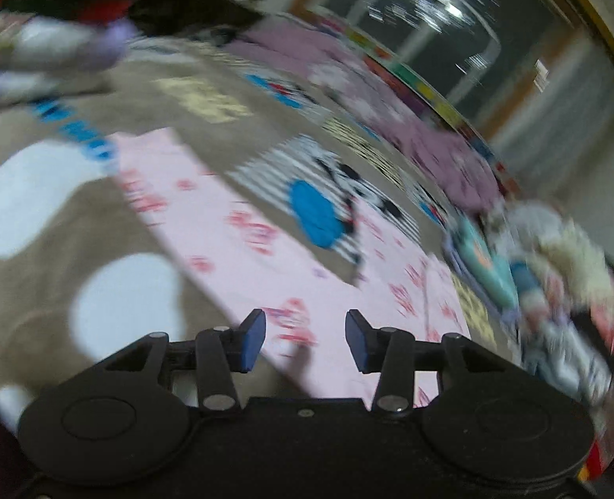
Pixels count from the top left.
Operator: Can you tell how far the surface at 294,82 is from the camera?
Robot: 913 millimeters
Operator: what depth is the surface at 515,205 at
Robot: 1283 millimeters
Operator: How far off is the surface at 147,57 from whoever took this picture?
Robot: 370 millimeters
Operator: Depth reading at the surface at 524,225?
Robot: 1048 millimeters
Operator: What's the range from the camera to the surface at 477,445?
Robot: 42 millimeters
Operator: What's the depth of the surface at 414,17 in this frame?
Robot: 1258 millimeters
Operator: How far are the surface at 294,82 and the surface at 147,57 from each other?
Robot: 643 millimeters
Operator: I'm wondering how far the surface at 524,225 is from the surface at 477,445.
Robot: 1380 millimeters
